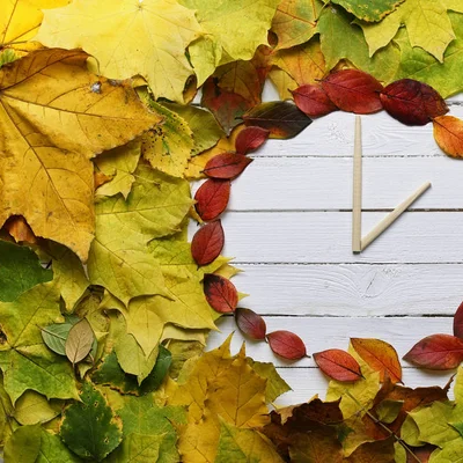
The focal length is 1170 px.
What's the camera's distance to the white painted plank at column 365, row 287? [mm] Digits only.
942
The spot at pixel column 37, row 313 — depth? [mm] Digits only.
932
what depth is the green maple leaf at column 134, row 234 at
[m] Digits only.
0.93
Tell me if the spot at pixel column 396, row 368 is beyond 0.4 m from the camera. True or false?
true
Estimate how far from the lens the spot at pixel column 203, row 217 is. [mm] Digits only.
949
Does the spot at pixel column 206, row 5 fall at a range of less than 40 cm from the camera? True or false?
false
